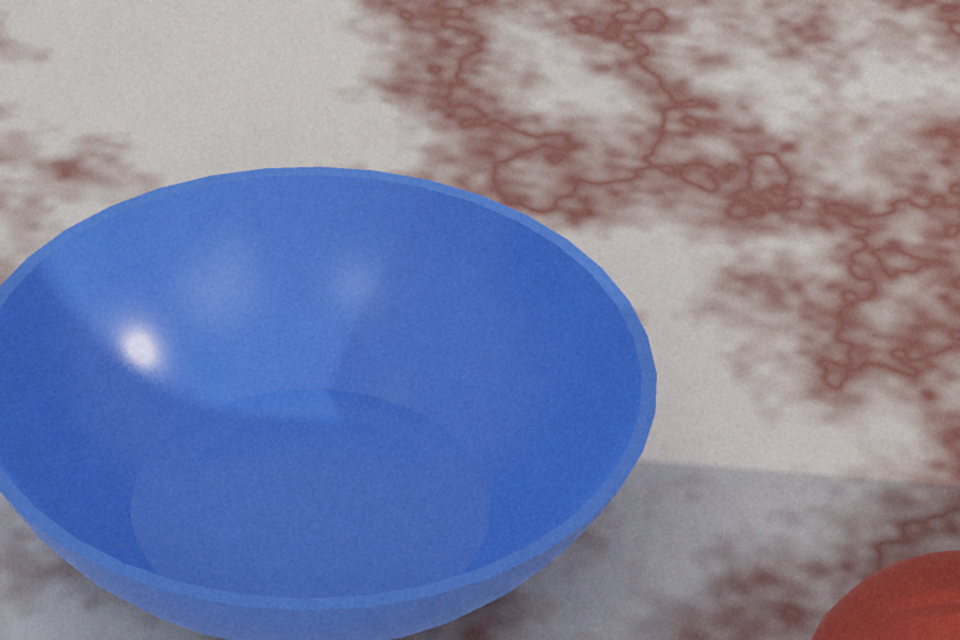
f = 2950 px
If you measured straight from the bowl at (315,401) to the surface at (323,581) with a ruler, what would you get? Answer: About 0.054 meters
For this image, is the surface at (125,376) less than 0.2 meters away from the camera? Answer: Nope
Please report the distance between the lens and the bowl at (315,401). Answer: About 0.621 meters
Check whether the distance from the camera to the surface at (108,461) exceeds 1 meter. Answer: Nope
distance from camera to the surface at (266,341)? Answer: About 0.625 meters
